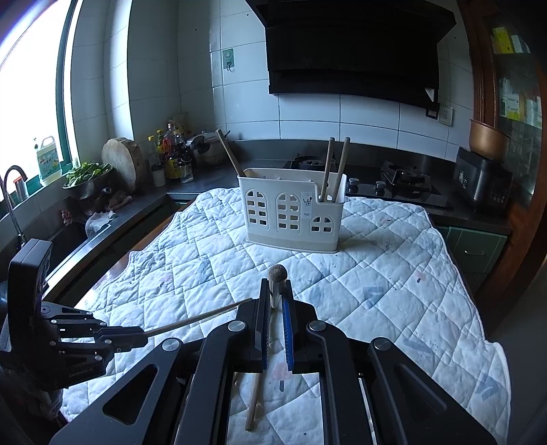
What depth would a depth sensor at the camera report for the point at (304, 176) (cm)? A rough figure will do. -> 39 centimeters
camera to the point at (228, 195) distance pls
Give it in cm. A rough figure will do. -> 67 centimeters
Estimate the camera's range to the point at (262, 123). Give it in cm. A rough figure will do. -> 107 centimeters
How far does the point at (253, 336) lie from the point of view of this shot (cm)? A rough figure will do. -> 8 centimeters
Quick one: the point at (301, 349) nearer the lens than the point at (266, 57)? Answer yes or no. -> yes
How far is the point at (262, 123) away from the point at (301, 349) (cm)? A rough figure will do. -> 121 centimeters
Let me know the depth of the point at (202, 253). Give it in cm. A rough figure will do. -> 42 centimeters
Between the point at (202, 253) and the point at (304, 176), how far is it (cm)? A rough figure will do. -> 26 centimeters
